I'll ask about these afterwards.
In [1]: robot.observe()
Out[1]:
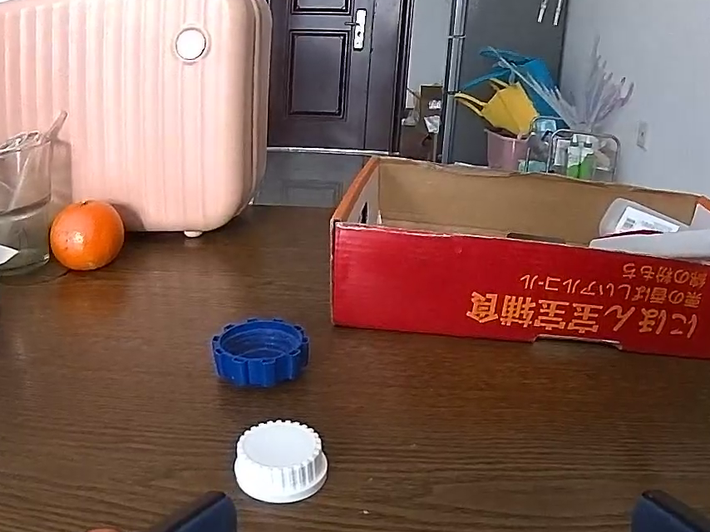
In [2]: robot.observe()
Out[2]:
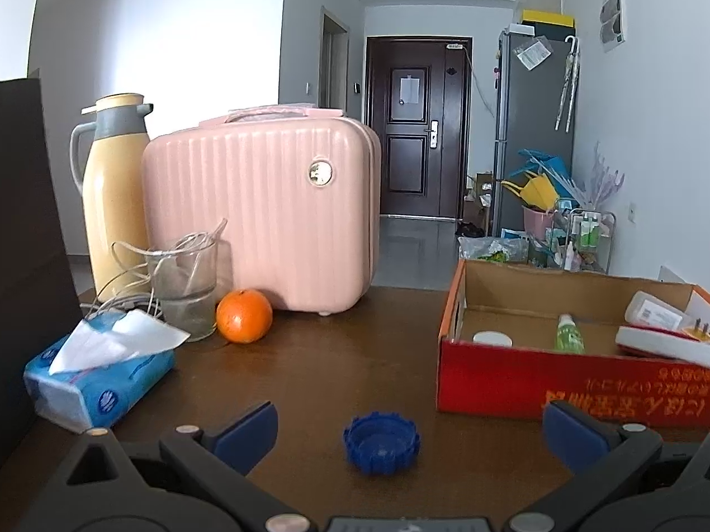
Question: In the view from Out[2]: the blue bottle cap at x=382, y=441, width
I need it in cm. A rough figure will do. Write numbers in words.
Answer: five centimetres

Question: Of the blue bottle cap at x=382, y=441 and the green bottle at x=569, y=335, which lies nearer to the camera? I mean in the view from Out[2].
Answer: the blue bottle cap

